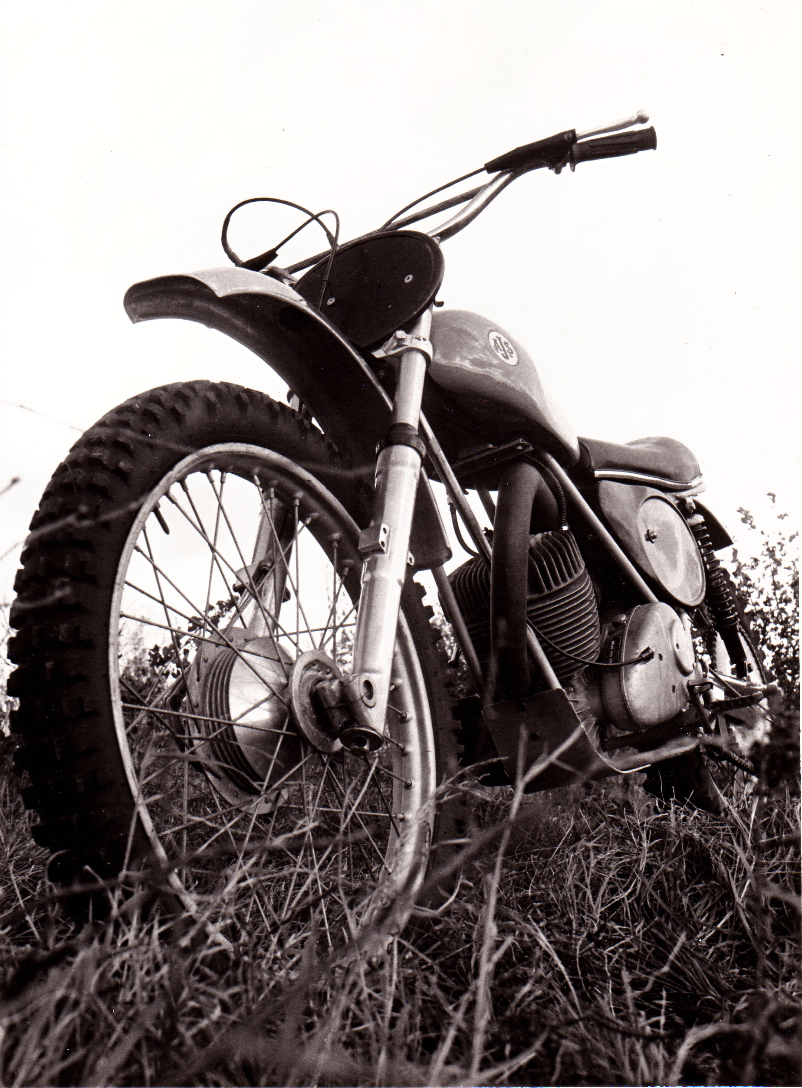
[INFO] farthest of the rear shock spring and the clutch cover at (651, 676): rear shock spring
[INFO] further back: the point at (786, 654) or the point at (400, 511): point at (786, 654)
[INFO] Euclidean the clutch cover at (651, 676)–the rear shock spring at (719, 595) (m): 0.43
[INFO] 3D dist the telescopic front fork at (389, 539) to the point at (252, 425) (m): 0.24
[INFO] direct distance the point at (786, 654)–the point at (277, 731) (m): 1.56
